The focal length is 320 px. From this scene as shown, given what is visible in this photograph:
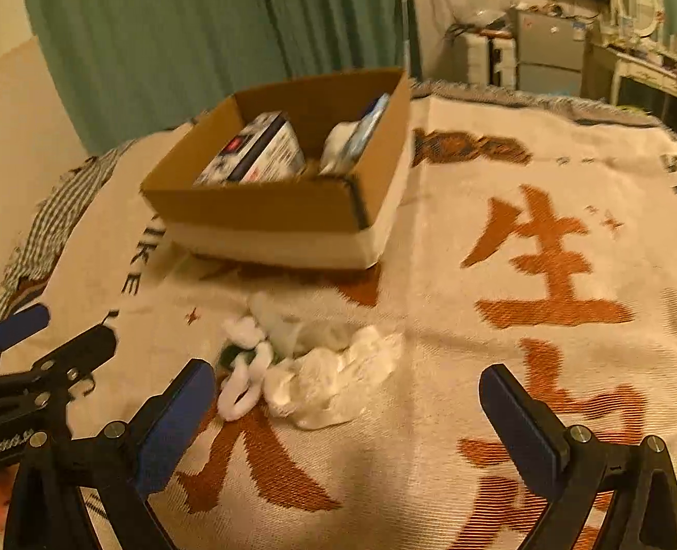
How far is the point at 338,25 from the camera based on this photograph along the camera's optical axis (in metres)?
1.59

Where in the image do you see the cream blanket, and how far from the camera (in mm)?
(555, 338), 179 mm

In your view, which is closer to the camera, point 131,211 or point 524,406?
point 524,406

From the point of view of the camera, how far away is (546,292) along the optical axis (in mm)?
215

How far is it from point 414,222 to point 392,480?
0.718ft

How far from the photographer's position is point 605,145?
29.3 centimetres

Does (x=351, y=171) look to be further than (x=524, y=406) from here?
Yes

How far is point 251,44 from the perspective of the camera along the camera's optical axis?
1.44 meters

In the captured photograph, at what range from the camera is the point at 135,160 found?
0.49 metres

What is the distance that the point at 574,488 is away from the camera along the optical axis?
0.148 ft

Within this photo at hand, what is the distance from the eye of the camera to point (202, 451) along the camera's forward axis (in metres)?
0.20

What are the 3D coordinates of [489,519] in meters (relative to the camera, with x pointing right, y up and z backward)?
(0.082, -0.136, -0.122)

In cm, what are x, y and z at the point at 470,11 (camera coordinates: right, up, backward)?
(67.7, 137.6, -112.5)

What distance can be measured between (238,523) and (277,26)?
7.562 feet

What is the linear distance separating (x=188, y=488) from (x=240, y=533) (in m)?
0.06

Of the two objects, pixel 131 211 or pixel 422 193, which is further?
pixel 131 211

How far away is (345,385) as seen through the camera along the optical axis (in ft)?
0.59

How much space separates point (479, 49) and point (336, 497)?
5.725ft
